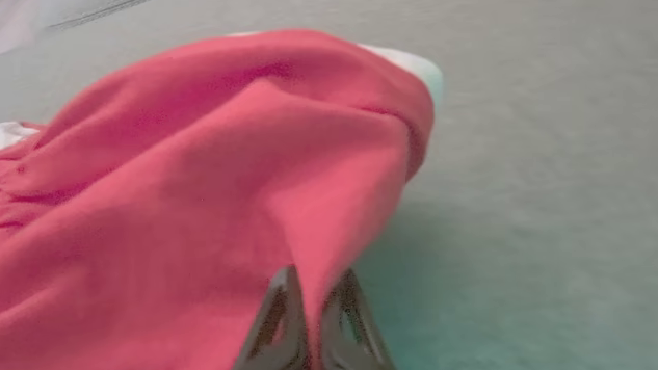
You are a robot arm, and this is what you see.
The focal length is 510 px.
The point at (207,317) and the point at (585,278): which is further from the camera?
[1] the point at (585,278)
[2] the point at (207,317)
1
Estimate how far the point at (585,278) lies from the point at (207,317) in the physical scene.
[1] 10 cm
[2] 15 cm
1
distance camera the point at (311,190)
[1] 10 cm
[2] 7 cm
1
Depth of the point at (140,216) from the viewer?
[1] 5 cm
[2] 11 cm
2
